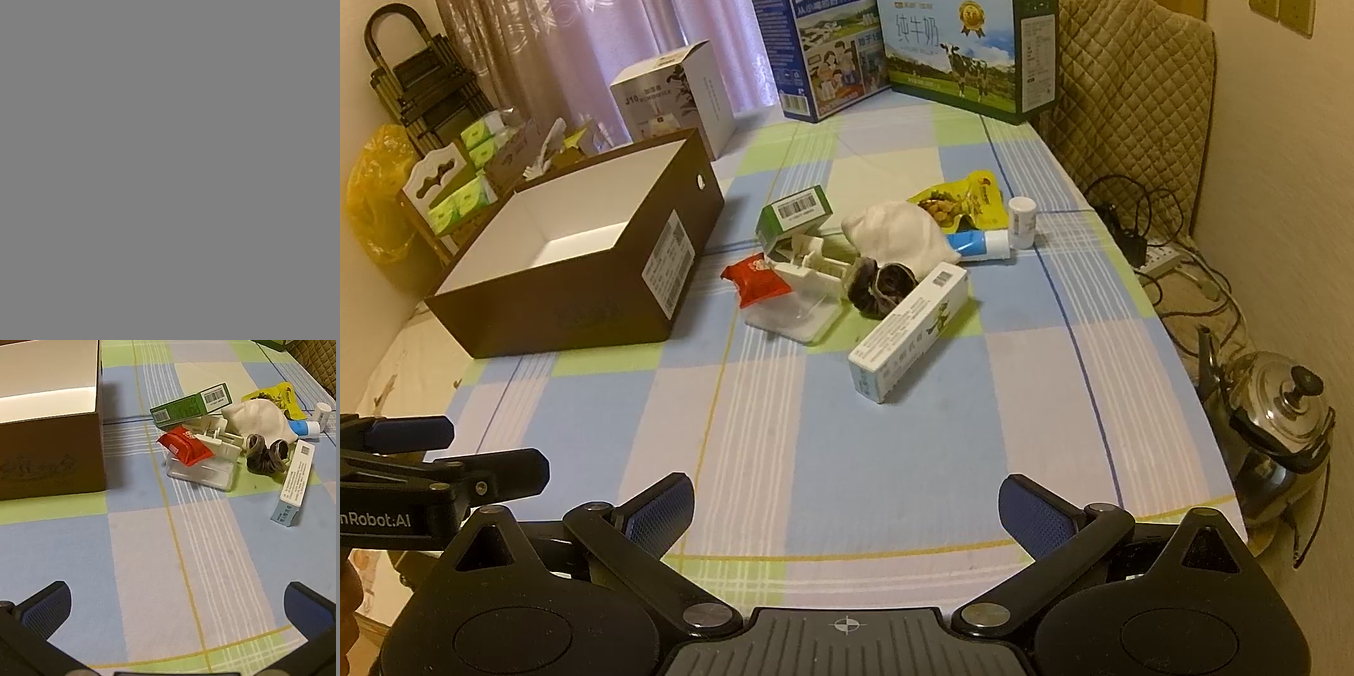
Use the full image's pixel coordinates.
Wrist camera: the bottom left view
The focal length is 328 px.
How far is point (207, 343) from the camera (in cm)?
65.7
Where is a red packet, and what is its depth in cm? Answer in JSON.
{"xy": [185, 445], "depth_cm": 36.7}
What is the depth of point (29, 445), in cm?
30.3
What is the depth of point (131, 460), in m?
0.42
